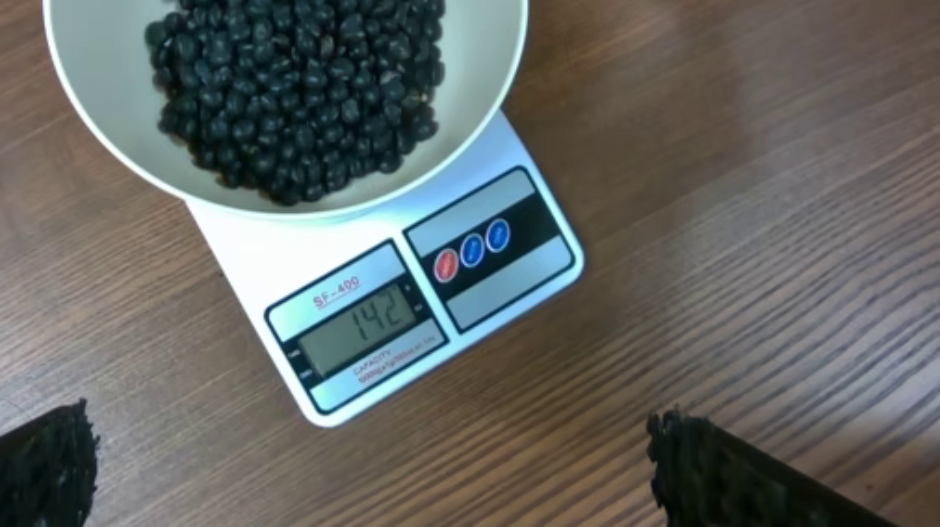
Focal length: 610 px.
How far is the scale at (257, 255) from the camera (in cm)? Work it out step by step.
Actual size ≈ 15.2 cm
Opposite edges: (251, 320), (533, 161)
Size in pixels = sqrt((533 - 251)^2 + (320 - 161)^2) = 324 px
Distance = focal length * actual size / size in pixels = 610 * 15.2 / 324 = 28.6 cm
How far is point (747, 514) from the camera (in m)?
0.08
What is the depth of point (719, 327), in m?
0.31
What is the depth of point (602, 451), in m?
0.29
